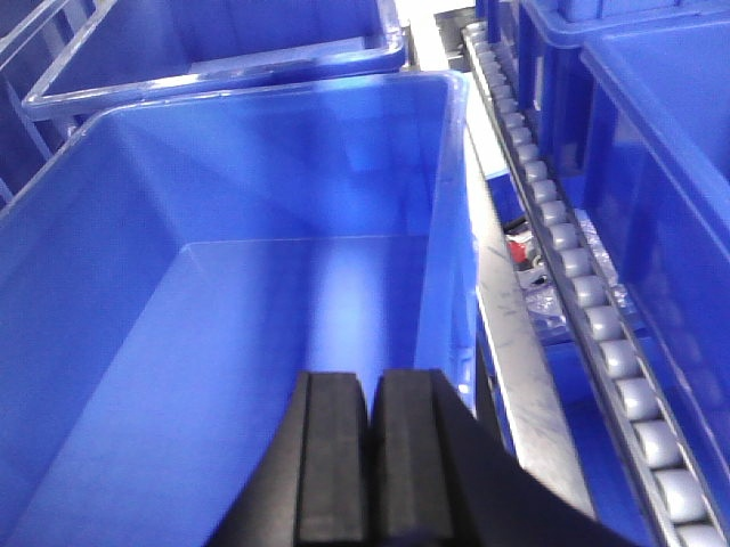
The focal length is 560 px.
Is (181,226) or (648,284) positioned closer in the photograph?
(648,284)

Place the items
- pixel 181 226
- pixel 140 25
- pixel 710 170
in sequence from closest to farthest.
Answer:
pixel 710 170 → pixel 181 226 → pixel 140 25

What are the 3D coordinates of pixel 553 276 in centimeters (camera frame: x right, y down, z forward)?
(17.1, 1.8, 50.1)

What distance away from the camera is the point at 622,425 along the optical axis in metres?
0.383

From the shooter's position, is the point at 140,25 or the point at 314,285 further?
the point at 140,25

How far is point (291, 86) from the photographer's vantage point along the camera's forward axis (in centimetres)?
47.7

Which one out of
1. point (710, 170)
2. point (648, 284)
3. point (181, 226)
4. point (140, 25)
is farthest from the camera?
point (140, 25)

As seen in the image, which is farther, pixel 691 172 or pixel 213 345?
pixel 213 345

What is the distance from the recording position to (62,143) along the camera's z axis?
58.5cm

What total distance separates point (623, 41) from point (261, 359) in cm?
39.0

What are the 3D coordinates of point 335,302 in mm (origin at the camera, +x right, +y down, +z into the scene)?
(-23, 41, 492)

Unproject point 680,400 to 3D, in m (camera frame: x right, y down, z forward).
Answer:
(0.217, 0.099, 0.383)

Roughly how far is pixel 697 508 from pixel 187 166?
0.473 meters

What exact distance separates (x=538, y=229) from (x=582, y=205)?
0.175 ft

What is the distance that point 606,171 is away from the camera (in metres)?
0.482

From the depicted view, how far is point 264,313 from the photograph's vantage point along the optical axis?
49.8cm

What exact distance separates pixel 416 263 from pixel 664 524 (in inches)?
10.61

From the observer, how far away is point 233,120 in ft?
1.601

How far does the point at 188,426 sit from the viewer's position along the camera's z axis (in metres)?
0.424

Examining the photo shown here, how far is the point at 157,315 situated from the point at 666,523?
430mm

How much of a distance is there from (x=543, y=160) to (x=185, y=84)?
38.3 cm

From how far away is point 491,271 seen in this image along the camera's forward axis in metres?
0.492

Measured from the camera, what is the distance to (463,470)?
0.081 metres
